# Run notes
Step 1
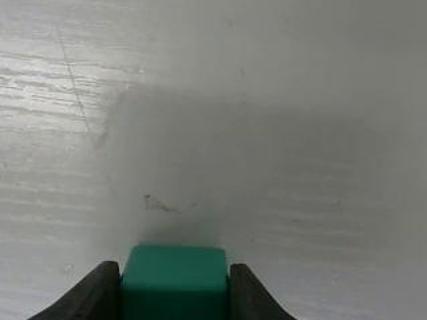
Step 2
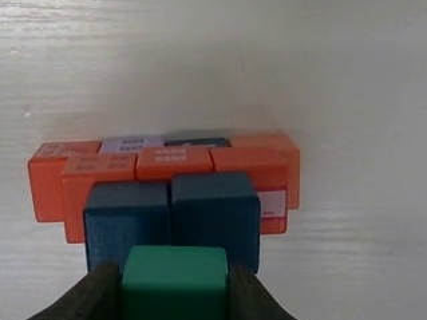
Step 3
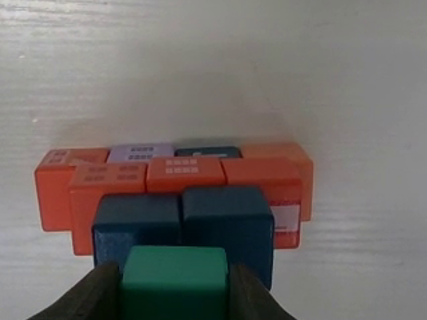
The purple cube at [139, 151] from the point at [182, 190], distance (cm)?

5.2

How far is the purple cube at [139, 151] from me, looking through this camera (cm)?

24.1

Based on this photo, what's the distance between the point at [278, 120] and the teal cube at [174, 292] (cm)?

13.7

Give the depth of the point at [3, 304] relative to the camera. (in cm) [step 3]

27.1

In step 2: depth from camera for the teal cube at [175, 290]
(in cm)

13.4

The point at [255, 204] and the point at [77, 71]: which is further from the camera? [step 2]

point at [77, 71]

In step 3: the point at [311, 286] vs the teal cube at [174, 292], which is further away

point at [311, 286]

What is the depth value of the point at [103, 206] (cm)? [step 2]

17.6

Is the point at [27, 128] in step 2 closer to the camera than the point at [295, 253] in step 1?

No.

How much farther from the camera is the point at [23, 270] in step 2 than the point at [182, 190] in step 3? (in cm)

7.5

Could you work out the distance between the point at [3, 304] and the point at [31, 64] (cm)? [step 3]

12.8

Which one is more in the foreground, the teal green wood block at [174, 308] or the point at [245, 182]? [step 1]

teal green wood block at [174, 308]

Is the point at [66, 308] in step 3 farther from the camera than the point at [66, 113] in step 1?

No.

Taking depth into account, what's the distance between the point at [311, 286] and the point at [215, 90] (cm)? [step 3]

11.8

